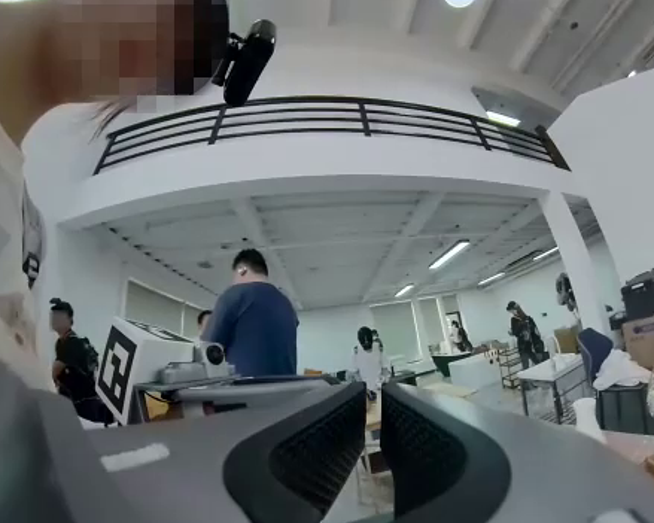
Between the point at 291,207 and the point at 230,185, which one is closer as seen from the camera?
the point at 230,185

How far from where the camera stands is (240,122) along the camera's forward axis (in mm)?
2119

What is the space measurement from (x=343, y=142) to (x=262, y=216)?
47.36 inches

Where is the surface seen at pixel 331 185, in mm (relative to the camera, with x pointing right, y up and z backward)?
(24, 601, -1759)

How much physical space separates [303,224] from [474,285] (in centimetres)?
517.0

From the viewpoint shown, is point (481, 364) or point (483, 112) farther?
point (481, 364)

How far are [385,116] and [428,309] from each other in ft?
16.31

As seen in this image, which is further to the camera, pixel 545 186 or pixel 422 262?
pixel 422 262

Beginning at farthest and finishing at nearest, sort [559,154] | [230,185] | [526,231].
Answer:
[526,231] → [559,154] → [230,185]

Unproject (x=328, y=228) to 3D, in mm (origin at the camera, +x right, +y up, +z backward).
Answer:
(13, 418, -2885)

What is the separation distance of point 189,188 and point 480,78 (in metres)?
4.54

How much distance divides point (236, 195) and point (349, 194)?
1.09 m

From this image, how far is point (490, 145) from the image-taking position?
2.15 meters

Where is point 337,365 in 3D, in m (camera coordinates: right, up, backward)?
(0.212, -2.879, -5.888)

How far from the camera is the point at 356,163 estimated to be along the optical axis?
170.8cm

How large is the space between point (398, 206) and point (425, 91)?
190.6 centimetres

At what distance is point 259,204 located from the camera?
7.603 feet

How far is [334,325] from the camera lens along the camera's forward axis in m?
6.26

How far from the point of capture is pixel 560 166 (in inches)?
84.23

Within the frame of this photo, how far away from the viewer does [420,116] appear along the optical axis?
7.348ft

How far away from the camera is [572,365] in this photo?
1099 mm

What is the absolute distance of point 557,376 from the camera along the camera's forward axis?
1.10m

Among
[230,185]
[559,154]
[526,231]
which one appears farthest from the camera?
[526,231]
